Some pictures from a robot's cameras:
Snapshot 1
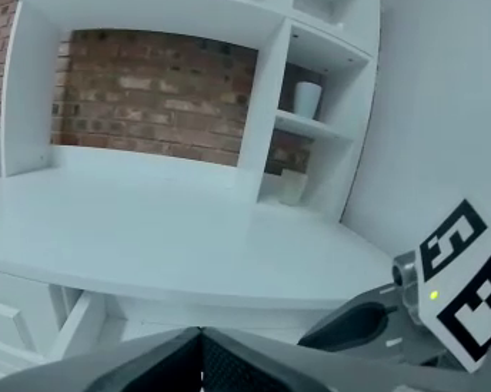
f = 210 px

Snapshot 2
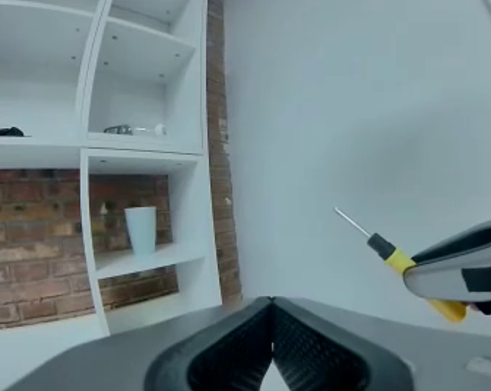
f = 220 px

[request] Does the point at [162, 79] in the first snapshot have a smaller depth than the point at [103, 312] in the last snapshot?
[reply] No
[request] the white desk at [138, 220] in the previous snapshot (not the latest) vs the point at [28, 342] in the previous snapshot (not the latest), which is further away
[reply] The white desk at [138, 220] in the previous snapshot (not the latest)
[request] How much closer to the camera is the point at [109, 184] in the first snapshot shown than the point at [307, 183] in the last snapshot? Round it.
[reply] 23 cm
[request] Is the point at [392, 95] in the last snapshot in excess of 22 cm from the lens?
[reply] Yes
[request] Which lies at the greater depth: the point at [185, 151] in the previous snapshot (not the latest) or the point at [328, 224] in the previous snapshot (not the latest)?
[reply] The point at [185, 151] in the previous snapshot (not the latest)
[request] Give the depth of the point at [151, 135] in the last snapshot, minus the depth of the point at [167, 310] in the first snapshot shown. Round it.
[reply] 27 cm
